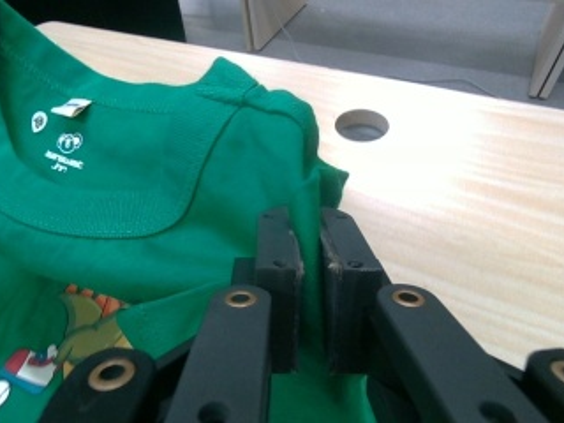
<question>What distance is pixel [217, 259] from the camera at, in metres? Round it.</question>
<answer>approximately 0.13 m</answer>
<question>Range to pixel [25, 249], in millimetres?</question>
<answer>approximately 142 mm</answer>
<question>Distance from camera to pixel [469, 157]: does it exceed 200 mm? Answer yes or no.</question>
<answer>yes</answer>
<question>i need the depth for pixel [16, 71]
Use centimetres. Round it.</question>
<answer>approximately 17 cm</answer>
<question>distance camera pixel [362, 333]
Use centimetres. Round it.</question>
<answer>approximately 8 cm</answer>
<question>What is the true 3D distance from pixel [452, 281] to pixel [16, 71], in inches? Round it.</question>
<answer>approximately 11 in</answer>
